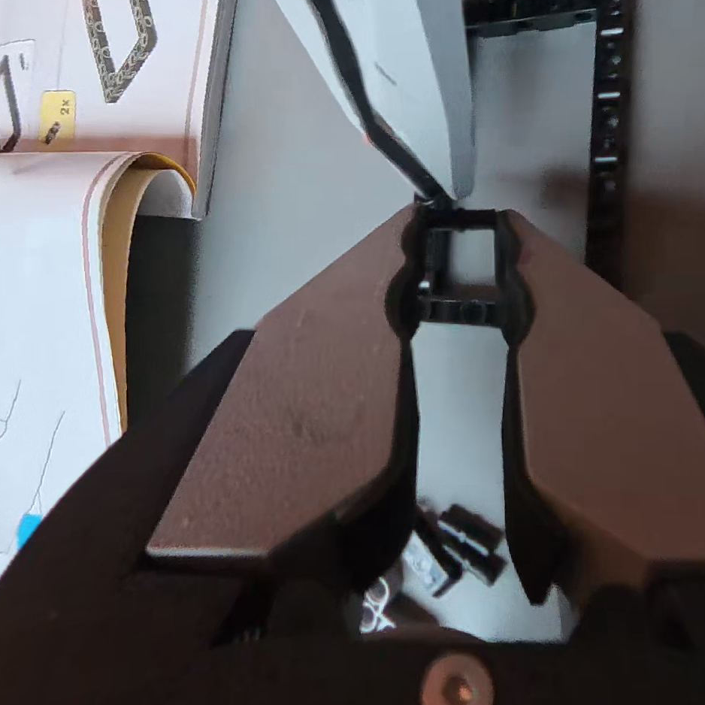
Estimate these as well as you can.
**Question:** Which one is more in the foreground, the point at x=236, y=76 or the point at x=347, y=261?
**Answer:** The point at x=347, y=261

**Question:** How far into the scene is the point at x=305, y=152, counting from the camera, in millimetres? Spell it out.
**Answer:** One hundred ninety-one millimetres

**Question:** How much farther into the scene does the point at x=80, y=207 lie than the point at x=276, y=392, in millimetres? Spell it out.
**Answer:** Ninety-nine millimetres

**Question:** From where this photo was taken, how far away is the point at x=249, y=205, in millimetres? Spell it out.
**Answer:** Two hundred four millimetres

